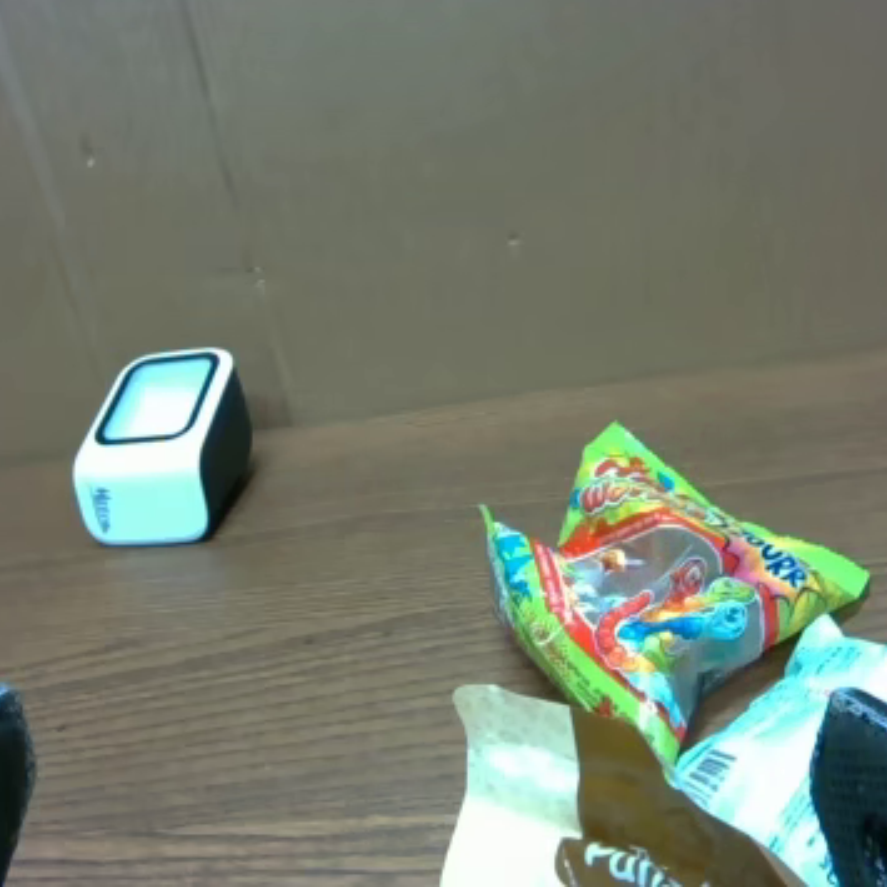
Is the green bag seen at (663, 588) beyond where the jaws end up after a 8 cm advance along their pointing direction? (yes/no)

Yes

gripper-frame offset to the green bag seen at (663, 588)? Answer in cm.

Right 9.6 cm; down 11.8 cm; forward 19.6 cm

